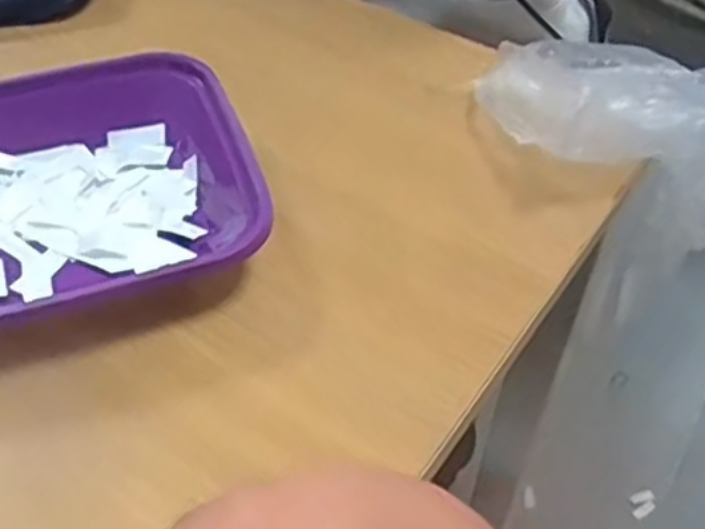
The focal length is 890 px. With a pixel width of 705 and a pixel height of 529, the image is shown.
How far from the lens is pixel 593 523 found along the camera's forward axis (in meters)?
1.129

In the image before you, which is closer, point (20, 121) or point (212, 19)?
point (20, 121)

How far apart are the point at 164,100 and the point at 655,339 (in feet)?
2.784

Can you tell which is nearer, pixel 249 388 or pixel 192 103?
pixel 249 388

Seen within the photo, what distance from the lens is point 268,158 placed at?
1.740ft

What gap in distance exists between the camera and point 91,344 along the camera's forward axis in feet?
1.408

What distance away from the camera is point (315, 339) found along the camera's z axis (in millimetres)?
440

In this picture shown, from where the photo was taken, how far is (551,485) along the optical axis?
113.1 centimetres

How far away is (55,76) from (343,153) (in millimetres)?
174

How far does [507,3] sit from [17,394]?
50.7cm

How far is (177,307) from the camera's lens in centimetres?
44.8

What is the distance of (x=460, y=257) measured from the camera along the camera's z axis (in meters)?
0.478

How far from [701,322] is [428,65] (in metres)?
0.762

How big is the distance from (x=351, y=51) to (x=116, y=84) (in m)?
0.169

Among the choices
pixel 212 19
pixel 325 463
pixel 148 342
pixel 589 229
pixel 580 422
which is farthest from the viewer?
pixel 580 422

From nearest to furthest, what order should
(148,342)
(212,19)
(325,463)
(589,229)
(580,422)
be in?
(325,463) → (148,342) → (589,229) → (212,19) → (580,422)

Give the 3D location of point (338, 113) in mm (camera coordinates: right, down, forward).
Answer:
(-9, -96, 563)

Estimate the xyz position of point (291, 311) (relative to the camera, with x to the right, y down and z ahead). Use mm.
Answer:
(-31, 24, 451)

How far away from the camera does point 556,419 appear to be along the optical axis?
1.113m

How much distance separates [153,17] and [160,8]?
1.3 cm

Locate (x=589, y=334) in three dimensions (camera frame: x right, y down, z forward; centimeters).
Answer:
(17.9, 5.3, 67.1)

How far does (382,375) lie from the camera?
1.396ft

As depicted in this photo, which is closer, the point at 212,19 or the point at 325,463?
the point at 325,463
